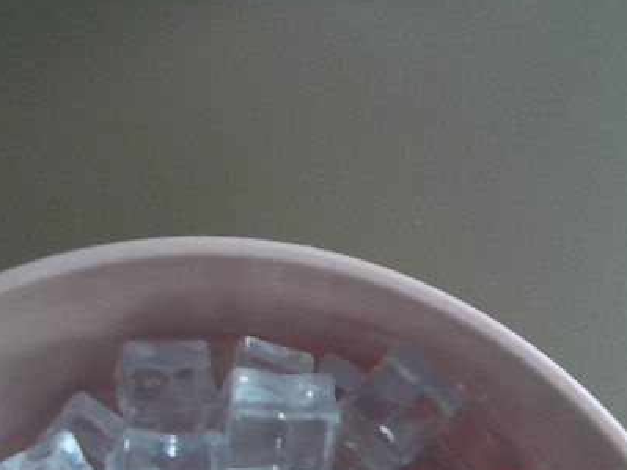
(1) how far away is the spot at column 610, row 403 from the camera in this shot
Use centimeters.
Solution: 22.8 centimeters from the camera.
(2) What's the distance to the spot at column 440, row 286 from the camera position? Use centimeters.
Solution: About 23.0 centimeters from the camera.
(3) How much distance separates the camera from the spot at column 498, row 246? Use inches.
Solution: Approximately 9.1 inches.
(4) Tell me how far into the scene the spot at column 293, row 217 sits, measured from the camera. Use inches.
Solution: 9.1 inches.
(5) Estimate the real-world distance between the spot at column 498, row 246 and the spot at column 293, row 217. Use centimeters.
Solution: They're about 6.6 centimeters apart.
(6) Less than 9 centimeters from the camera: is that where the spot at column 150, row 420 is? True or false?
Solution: False
